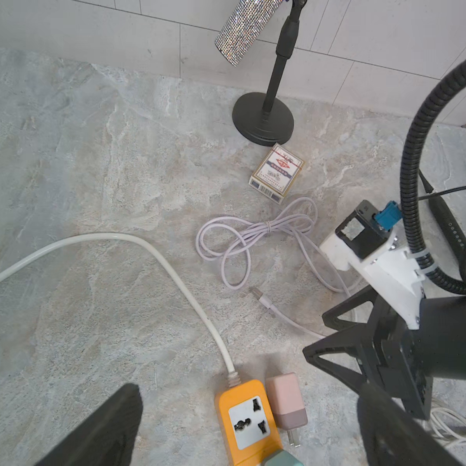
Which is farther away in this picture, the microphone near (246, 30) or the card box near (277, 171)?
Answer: The card box is deeper.
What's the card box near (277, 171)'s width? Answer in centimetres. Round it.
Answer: 6 cm or so.
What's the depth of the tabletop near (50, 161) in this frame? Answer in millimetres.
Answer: The tabletop near (50, 161) sits about 338 mm away.
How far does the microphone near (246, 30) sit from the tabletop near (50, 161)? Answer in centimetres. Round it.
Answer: About 29 cm, straight-line.
